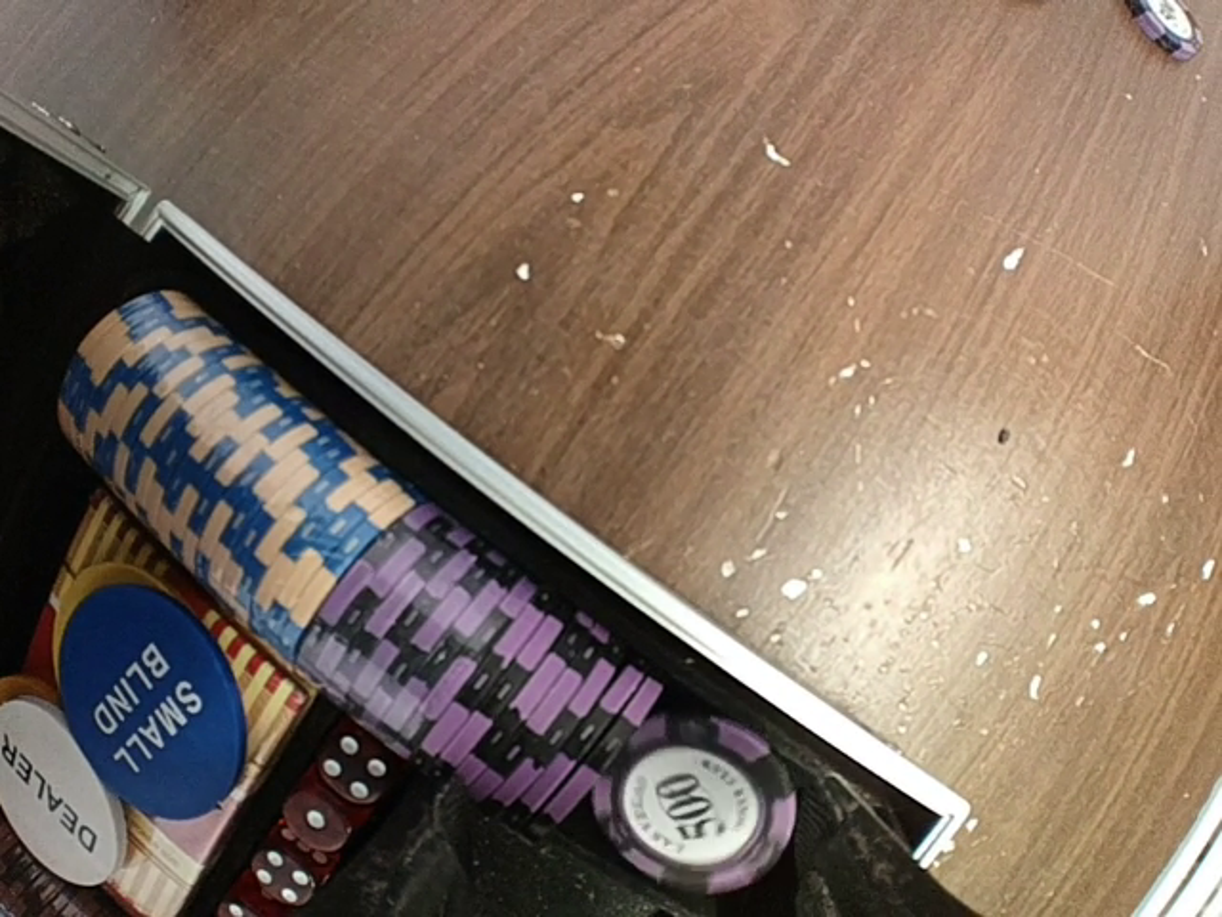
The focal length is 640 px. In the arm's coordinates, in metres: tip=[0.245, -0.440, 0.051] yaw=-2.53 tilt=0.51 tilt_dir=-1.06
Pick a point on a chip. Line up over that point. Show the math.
Chip: pixel (697, 803)
Where the gripper would land: (633, 810)
Error right in the picture ≈ 0.009 m
Error up in the picture ≈ 0.004 m
Picture right, in the arm's axes = (cos(yaw), sin(yaw)) = (cos(-2.53), sin(-2.53)) = (-0.819, -0.574)
Picture up, in the arm's axes = (-sin(yaw), cos(yaw)) = (0.574, -0.819)
Move = error right · picture right + error up · picture up = 0.009 · (-0.819, -0.574) + 0.004 · (0.574, -0.819) = (-0.005, -0.008) m
Goal = tip + move = (0.245, -0.440) + (-0.005, -0.008) = (0.240, -0.448) m
Distance to move = √((-0.005)² + (-0.008)²) = 0.009 m
Lined up already (within 0.02 m)? 0.009 < 0.02, so yes
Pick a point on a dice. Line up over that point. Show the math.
Dice: pixel (358, 768)
Where the gripper would land: (633, 810)
Error right in the picture ≈ -0.052 m
Error up in the picture ≈ -0.003 m
Picture right, in the arm's axes = (cos(yaw), sin(yaw)) = (cos(-2.53), sin(-2.53)) = (-0.819, -0.574)
Picture up, in the arm's axes = (-sin(yaw), cos(yaw)) = (0.574, -0.819)
Move = error right · picture right + error up · picture up = -0.052 · (-0.819, -0.574) + (-0.003) · (0.574, -0.819) = (0.041, 0.032) m
Goal = tip + move = (0.245, -0.440) + (0.041, 0.032) = (0.286, -0.408) m
Distance to move = √(0.041² + 0.032²) = 0.052 m
Lined up already (within 0.02 m)? 0.052 ≥ 0.02, so no
